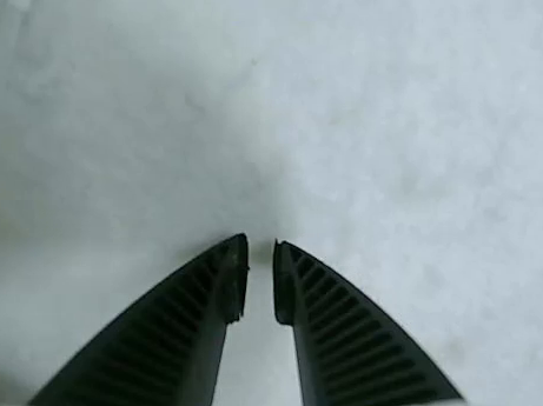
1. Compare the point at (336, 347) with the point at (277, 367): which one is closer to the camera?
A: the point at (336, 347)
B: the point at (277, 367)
A
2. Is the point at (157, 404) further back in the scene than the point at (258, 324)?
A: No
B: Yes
A
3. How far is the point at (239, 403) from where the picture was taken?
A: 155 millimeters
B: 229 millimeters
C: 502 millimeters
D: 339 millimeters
A
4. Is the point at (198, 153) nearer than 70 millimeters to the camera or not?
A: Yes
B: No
B
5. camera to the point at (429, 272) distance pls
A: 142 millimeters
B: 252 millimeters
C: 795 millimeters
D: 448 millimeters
A
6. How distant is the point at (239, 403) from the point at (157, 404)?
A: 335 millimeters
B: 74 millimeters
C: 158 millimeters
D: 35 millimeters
B
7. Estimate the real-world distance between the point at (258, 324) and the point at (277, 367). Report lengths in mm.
16 millimeters.
